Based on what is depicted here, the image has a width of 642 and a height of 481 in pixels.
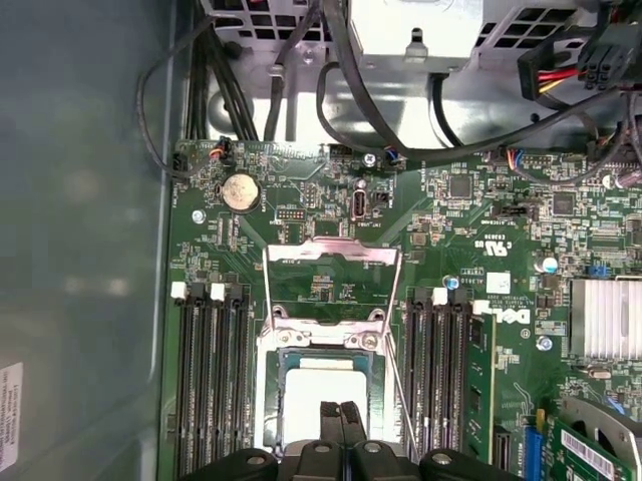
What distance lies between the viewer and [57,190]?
13.4cm

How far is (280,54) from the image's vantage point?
23.4 cm

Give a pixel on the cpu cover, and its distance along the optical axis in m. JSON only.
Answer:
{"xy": [331, 251], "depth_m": 0.220}

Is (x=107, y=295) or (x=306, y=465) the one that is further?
(x=107, y=295)

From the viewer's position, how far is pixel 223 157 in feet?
0.694

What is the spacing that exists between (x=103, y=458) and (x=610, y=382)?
0.259 m

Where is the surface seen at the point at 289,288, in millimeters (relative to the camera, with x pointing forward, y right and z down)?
(221, -18, 24)

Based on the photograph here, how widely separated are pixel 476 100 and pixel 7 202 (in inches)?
9.26

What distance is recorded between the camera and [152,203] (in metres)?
0.209

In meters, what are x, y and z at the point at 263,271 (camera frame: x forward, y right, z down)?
(0.221, -0.032, 0.014)

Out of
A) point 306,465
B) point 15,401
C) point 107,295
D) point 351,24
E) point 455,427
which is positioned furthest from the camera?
point 455,427

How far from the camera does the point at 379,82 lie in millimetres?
240

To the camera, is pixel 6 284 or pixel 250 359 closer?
pixel 6 284

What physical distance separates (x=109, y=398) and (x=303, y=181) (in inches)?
5.56

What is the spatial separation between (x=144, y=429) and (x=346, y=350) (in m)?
0.113

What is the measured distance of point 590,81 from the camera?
142 millimetres

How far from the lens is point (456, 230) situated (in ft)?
0.727

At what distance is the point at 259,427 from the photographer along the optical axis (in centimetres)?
21.6
